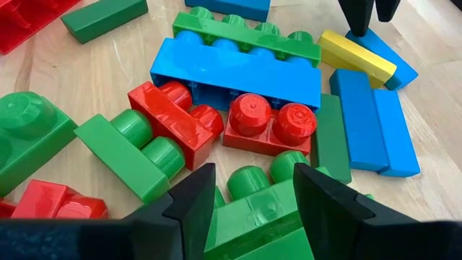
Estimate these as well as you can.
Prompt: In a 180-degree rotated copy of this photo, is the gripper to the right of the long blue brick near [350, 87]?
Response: yes

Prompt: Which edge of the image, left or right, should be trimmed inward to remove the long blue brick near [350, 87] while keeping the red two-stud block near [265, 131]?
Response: right

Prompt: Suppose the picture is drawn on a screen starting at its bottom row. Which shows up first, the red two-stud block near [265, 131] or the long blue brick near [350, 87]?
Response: the red two-stud block

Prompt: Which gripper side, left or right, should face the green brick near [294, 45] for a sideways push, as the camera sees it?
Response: right

